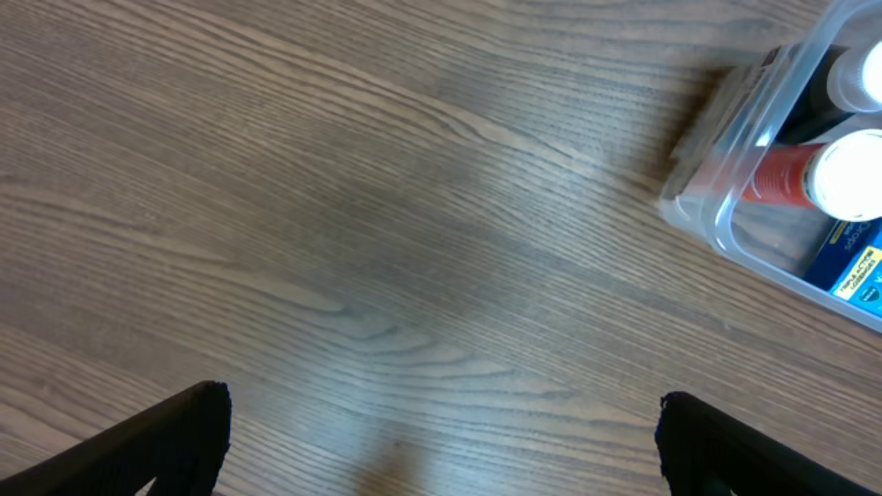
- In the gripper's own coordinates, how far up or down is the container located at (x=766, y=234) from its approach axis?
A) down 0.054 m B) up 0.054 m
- A
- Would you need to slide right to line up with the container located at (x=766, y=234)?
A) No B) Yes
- B
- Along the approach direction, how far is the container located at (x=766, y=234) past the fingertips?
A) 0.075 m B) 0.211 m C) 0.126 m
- B
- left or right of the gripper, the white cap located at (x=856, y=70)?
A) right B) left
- A
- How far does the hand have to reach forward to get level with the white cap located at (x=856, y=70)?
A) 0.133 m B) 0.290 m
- A
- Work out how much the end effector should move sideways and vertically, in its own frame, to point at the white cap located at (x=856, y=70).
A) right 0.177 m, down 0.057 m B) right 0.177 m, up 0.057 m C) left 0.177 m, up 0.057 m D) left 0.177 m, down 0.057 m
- B
